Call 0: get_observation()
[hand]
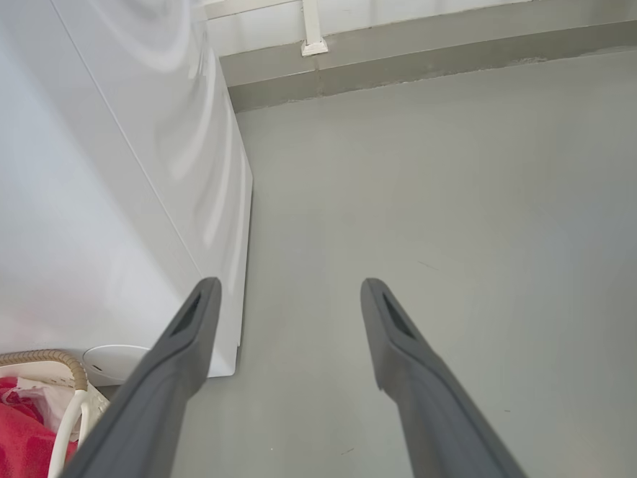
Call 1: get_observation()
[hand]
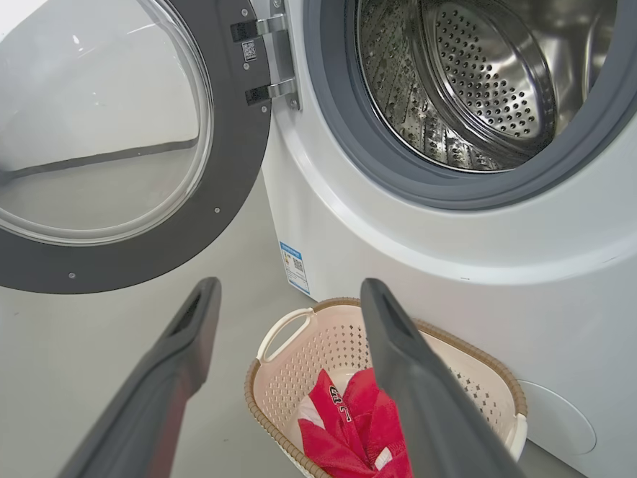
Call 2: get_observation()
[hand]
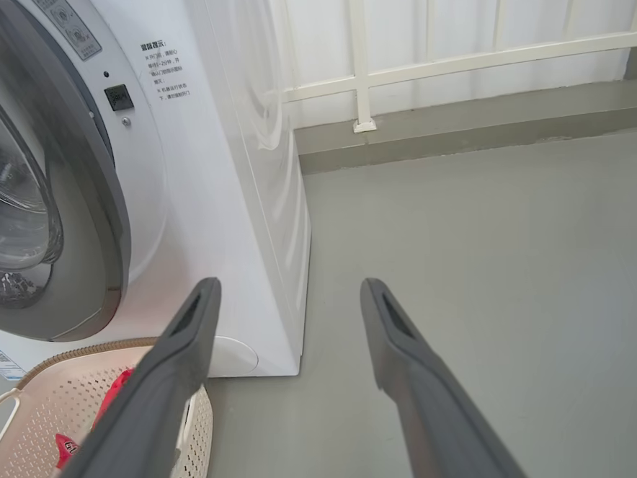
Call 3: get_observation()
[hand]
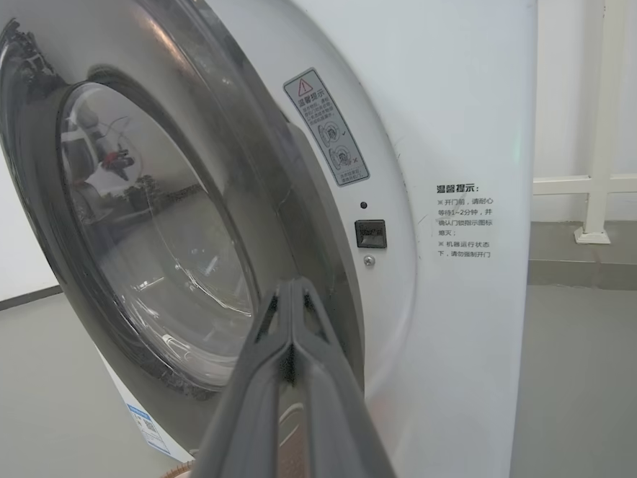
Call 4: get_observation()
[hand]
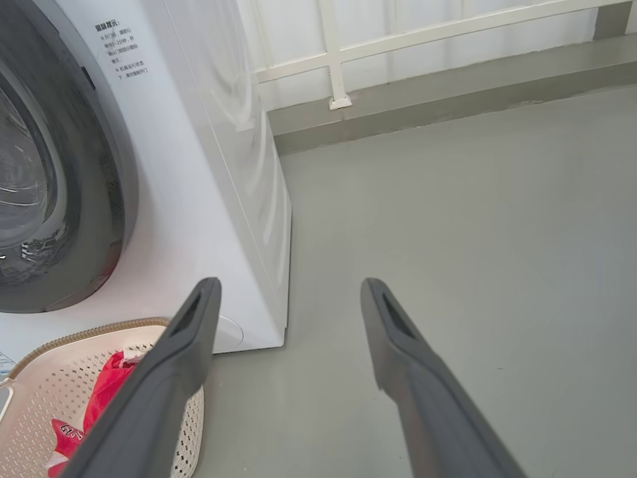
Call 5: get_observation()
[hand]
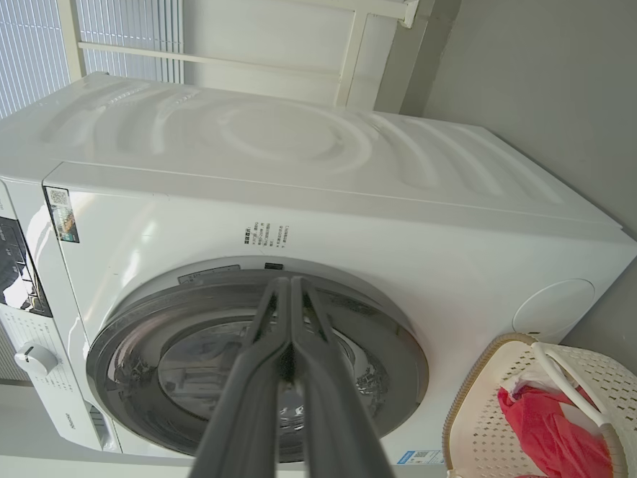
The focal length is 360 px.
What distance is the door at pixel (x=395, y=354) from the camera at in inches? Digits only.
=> 17.7
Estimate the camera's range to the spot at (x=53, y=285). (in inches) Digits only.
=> 15.7
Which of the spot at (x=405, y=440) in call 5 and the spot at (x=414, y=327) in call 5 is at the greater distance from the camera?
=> spot at (x=405, y=440) in call 5
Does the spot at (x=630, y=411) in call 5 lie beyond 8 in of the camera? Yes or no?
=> yes
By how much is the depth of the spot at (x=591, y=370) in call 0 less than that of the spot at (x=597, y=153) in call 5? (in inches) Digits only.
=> 4.6
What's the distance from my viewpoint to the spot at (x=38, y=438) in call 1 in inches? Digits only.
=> 19.8
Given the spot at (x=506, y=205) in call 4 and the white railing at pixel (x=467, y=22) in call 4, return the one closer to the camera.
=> spot at (x=506, y=205) in call 4
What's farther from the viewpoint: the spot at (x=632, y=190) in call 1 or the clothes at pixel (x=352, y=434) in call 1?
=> clothes at pixel (x=352, y=434) in call 1
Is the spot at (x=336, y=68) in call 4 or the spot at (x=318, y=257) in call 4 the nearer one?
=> spot at (x=318, y=257) in call 4
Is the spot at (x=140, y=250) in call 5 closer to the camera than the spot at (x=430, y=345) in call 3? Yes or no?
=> no
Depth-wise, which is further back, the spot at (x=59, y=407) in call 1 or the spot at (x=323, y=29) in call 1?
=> spot at (x=59, y=407) in call 1
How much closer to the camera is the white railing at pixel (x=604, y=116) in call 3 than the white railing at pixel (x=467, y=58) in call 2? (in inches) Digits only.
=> 8.8
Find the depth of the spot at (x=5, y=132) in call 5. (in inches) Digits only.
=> 15.2
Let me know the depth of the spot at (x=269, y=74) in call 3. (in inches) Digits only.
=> 9.4
